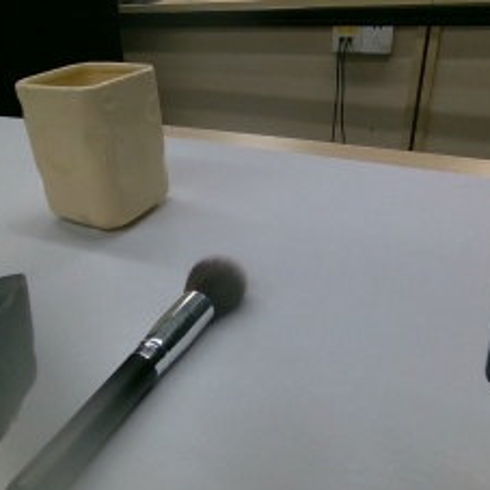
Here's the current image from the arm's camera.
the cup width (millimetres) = 96
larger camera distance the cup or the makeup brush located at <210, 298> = cup
